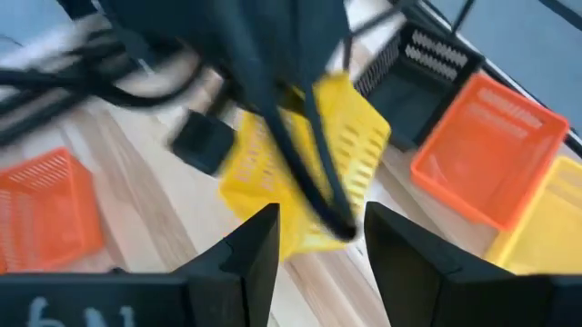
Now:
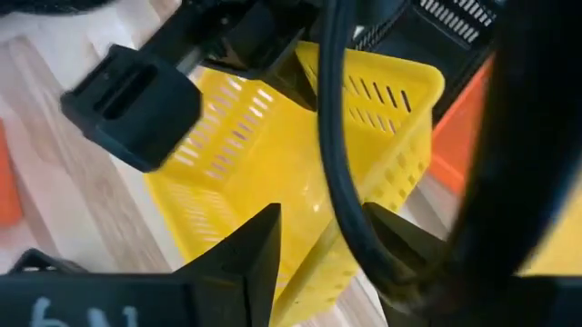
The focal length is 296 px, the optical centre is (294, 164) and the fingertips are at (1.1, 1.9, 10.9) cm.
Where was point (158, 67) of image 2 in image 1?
[212, 123]
